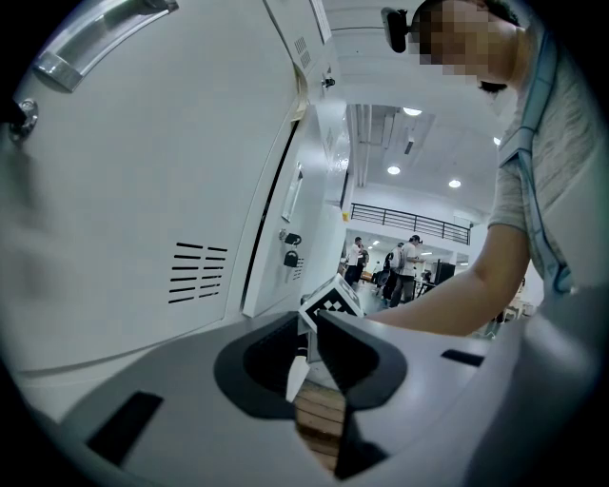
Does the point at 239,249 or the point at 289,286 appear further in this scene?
the point at 289,286

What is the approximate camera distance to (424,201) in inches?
176.74

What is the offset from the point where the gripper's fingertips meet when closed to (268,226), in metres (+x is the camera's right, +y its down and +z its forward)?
(-0.063, -0.078, 0.100)

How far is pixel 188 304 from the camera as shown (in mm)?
121

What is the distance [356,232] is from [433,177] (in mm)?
3514

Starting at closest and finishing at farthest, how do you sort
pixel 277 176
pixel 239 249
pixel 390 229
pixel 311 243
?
1. pixel 239 249
2. pixel 277 176
3. pixel 311 243
4. pixel 390 229

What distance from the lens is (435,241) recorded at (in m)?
4.311

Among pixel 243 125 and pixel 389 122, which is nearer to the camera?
pixel 243 125

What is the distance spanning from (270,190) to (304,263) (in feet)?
0.924

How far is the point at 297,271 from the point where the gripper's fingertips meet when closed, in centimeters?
28.9

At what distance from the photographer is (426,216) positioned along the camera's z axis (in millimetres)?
4460

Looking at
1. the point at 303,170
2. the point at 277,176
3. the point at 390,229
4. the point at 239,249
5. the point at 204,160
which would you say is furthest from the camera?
the point at 390,229

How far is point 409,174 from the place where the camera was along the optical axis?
420.5cm

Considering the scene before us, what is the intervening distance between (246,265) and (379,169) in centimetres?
592.5

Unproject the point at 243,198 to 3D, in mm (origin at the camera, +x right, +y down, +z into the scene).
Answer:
(-78, -57, 167)

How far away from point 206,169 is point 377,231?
18.476 feet

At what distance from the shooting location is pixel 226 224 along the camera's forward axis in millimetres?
153

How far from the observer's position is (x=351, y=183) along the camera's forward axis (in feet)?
16.240

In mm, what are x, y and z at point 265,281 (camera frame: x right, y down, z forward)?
(-63, 59, 216)

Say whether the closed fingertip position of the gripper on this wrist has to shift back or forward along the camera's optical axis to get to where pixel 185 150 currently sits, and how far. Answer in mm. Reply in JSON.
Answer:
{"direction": "back", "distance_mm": 25}

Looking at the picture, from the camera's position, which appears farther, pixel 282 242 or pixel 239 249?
pixel 282 242

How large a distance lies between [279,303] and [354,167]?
535.9 centimetres

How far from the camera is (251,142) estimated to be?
151 millimetres

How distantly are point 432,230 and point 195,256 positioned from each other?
6508 mm

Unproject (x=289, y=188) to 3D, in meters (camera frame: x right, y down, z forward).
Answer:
(-0.026, -0.090, 0.227)

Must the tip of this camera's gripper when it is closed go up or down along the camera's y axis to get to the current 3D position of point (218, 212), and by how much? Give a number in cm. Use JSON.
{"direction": "up", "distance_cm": 8.6}

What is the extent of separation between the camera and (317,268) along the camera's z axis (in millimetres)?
555
